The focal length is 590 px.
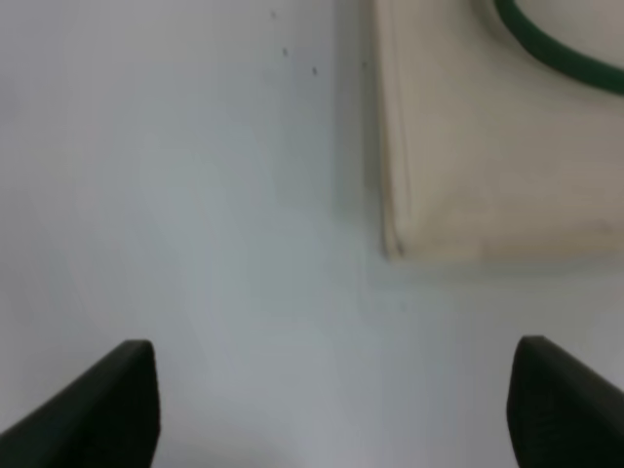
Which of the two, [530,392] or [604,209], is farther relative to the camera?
[604,209]

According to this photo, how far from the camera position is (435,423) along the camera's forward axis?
38.3 cm

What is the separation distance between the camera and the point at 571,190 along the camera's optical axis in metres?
0.357

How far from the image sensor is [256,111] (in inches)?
15.42

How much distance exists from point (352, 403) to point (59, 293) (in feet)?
0.655

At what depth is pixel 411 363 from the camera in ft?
1.264

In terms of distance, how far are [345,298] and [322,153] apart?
0.319ft

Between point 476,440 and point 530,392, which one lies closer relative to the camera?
point 530,392

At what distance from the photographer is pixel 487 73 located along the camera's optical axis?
374mm

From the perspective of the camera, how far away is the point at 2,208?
1.254 feet

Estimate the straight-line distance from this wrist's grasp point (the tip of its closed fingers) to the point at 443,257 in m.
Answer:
0.238

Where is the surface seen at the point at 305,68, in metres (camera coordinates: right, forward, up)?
(-0.008, 0.394, 0.113)

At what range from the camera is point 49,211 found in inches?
15.09

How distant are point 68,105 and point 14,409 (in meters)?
0.196

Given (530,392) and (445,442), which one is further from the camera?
(445,442)

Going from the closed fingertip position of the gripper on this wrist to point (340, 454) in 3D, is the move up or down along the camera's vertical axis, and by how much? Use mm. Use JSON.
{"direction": "down", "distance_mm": 108}

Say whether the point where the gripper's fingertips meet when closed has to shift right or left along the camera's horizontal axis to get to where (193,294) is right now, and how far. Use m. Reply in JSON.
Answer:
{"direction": "left", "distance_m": 0.084}

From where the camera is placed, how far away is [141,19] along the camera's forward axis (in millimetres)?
395

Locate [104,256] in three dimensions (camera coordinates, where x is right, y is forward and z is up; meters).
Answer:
(-0.137, 0.383, -0.012)

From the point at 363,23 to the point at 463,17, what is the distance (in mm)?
65

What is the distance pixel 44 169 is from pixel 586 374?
36.6cm

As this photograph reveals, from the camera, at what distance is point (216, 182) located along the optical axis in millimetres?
388

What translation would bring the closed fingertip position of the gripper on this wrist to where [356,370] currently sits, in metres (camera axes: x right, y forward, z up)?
(0.022, 0.260, -0.056)

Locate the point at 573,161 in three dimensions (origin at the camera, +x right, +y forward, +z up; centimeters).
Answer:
(15.6, 36.2, 4.6)

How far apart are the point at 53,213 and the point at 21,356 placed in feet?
0.303
